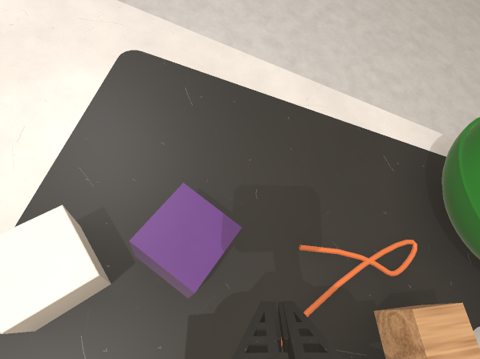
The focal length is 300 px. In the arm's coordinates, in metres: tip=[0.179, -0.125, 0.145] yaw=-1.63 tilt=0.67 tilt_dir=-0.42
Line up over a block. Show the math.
Block: pixel (427, 332)
Spot straight below the gripper: (239, 311)
Gap right in the image ≈ 0.102 m
Gap up in the image ≈ -0.012 m
Image right, in the arm's axes = (cos(yaw), sin(yaw)) = (cos(-1.63), sin(-1.63)) = (-0.059, -0.998)
Image up, in the arm's axes = (-sin(yaw), cos(yaw)) = (0.998, -0.059)
Move = gap right × image right + gap up × image up = 0.102 × (-0.059, -0.998) + (-0.012) × (0.998, -0.059) = (-0.018, -0.101) m
Target = tip + move = (0.179, -0.125) + (-0.018, -0.101) = (0.161, -0.226) m
Length of the move = √((-0.018)² + (-0.101)²) = 0.103 m
Lined up before moving (within 0.02 m)? 0.103 ≥ 0.02, so no
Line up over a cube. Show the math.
Cube: pixel (184, 240)
Spot straight below the gripper: (239, 311)
Gap right in the image ≈ -0.039 m
Gap up in the image ≈ 0.033 m
Image right, in the arm's axes = (cos(yaw), sin(yaw)) = (cos(-1.63), sin(-1.63)) = (-0.059, -0.998)
Image up, in the arm's axes = (-sin(yaw), cos(yaw)) = (0.998, -0.059)
Move = gap right × image right + gap up × image up = -0.039 × (-0.059, -0.998) + 0.033 × (0.998, -0.059) = (0.035, 0.037) m
Target = tip + move = (0.179, -0.125) + (0.035, 0.037) = (0.214, -0.088) m
Length of the move = √(0.035² + 0.037²) = 0.051 m
Lined up before moving (within 0.02 m)? 0.051 ≥ 0.02, so no
